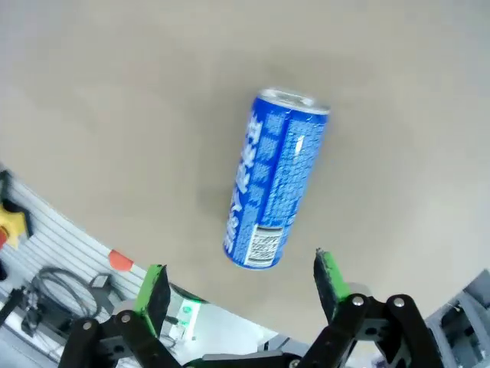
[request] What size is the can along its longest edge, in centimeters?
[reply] 14.2 cm
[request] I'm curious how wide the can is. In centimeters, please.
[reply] 5.1 cm
